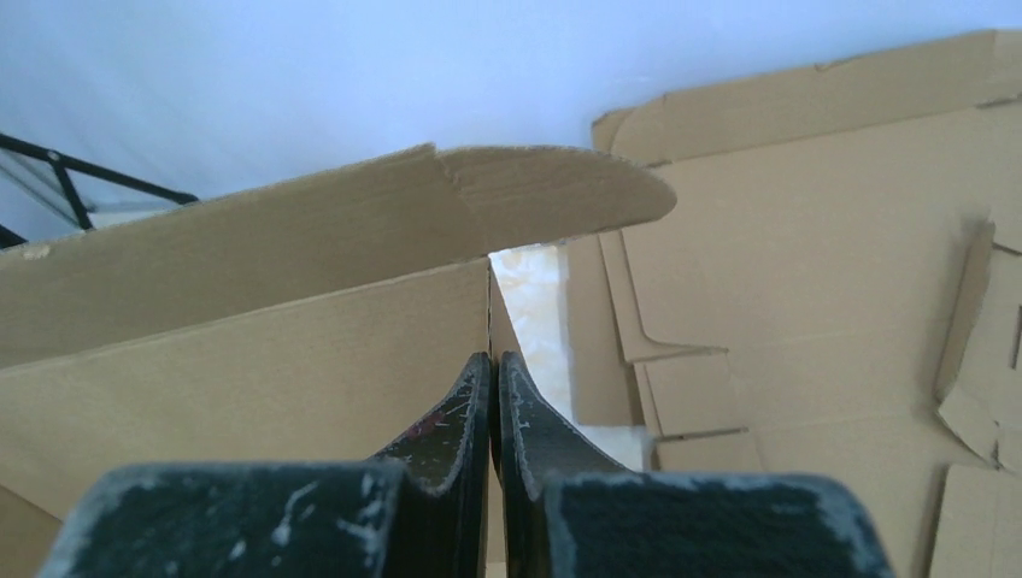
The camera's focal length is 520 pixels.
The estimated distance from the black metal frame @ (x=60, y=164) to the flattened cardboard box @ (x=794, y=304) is 25.9 inches.
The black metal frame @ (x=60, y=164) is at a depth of 19.2 inches.
